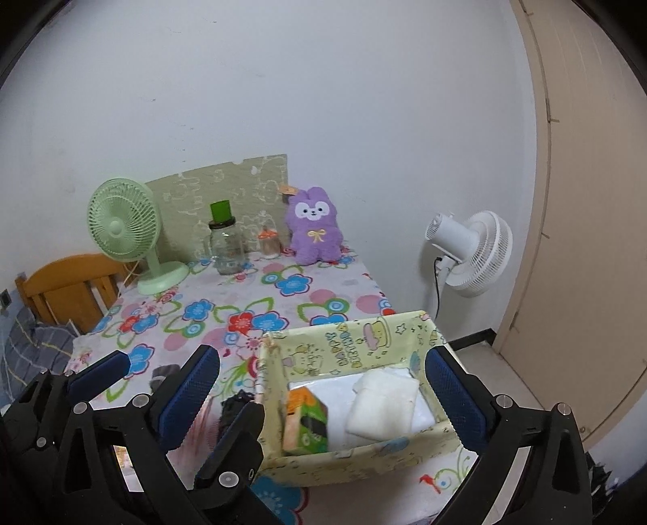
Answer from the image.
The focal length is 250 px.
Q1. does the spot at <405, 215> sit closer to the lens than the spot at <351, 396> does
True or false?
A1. False

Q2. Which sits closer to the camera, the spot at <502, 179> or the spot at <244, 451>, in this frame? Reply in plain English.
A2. The spot at <244, 451> is the nearer one.

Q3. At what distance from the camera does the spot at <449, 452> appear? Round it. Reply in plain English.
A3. The spot at <449, 452> sits about 20 cm away.

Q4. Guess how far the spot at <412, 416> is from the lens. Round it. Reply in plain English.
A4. Around 23 cm.

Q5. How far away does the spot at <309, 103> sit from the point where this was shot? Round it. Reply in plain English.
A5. Close to 58 cm.

